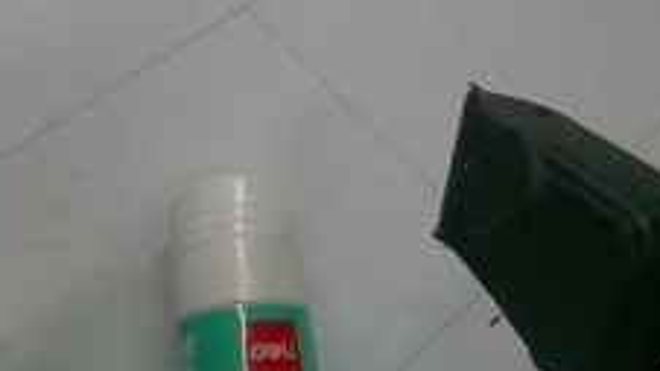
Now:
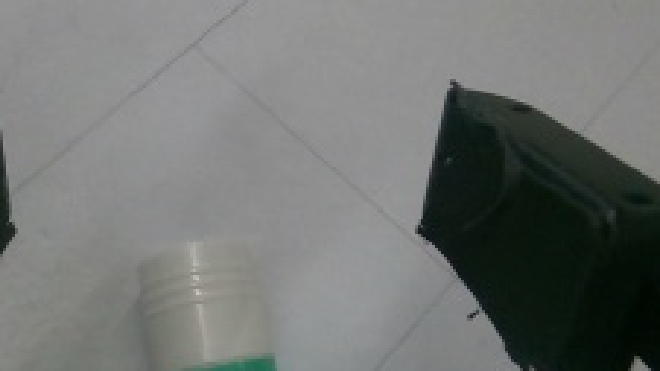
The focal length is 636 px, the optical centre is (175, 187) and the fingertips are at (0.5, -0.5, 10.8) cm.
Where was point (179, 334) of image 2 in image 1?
[209, 269]
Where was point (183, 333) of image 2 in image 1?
[215, 268]
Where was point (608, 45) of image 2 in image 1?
out of view
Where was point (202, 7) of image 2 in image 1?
out of view
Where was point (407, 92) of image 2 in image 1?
[465, 71]
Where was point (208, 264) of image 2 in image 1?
[250, 199]
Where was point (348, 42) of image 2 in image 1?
[406, 18]
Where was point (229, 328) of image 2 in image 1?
[264, 269]
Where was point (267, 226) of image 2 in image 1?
[311, 189]
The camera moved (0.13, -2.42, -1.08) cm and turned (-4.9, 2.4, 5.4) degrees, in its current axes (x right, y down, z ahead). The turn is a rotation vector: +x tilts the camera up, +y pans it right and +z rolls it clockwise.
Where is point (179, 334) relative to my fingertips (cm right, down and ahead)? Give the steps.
Match in image 1: (209, 269)
Lens distortion: small
With the camera's turn undone = (209, 269) rotated by (4.9, -2.4, -5.4) degrees = (187, 212)
Disparity in y = 212 - 334 = -122 px
Pixels from centre = 212 - 187 = 25 px
Depth = (focal length · move down - pixels from centre · move ahead) / disparity = (636 · (-2.42) - 25 · (-1.08)) / (-122) = (-1539.12 - (-27)) / (-122) = -1512.12 / (-122) = 12.4 cm
Right of the camera = (x - centre x) · depth / focal length = (179 - 175) · 12.4 / 636 = 0.1 cm
Down from the camera = (y - centre y) · depth / focal length = (334 - 187) · 12.4 / 636 = 2.9 cm
From the fingertips = (right, down, depth) - fingertips = (0.1, 2.9, 12.4) - (0.5, -0.5, 10.8) = (-0.4, 3.4, 1.6) cm
Between the fingers? no
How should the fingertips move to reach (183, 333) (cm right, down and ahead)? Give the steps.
Match in image 1: (215, 268)
Lens distortion: small
With the camera's turn undone = (215, 268) rotated by (4.9, -2.4, -5.4) degrees = (193, 210)
Disparity in y = 210 - 333 = -123 px
Pixels from centre = 210 - 187 = 23 px
Depth = (focal length · move down - pixels from centre · move ahead) / disparity = (636 · (-2.42) - 23 · (-1.08)) / (-123) = (-1539.12 - (-24.84)) / (-123) = -1514.28 / (-123) = 12.3 cm
Right of the camera = (x - centre x) · depth / focal length = (183 - 175) · 12.3 / 636 = 0.2 cm
Down from the camera = (y - centre y) · depth / focal length = (333 - 187) · 12.3 / 636 = 2.8 cm
From the fingertips = (right, down, depth) - fingertips = (0.2, 2.8, 12.3) - (0.5, -0.5, 10.8) = (-0.3, 3.3, 1.5) cm
Between the fingers? no
